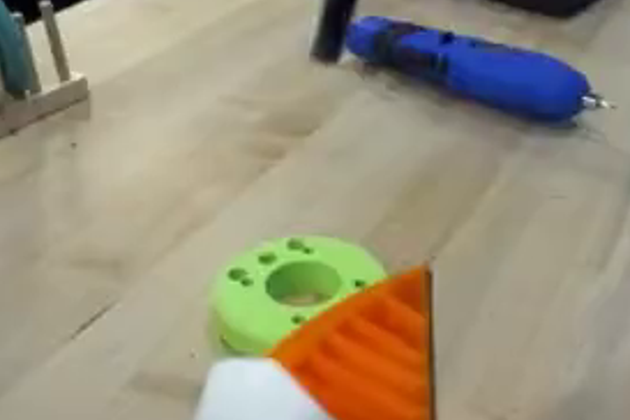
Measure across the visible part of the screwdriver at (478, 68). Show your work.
Real span ≈ 4.4 cm
Edge pixels: (469, 98), (488, 41)
Apparent span = √((488 - 469)² + (98 - 41)²) = 60 px
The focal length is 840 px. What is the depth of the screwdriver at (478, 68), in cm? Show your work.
Depth = focal length × real span / apparent span = 840 × 4.4 / 60 = 61.6 cm
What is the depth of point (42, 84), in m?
0.636
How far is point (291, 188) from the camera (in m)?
0.534
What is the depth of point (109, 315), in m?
0.428
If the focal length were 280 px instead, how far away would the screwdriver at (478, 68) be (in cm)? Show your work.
Depth = focal length × real span / apparent span = 280 × 4.4 / 60 = 20.5 cm
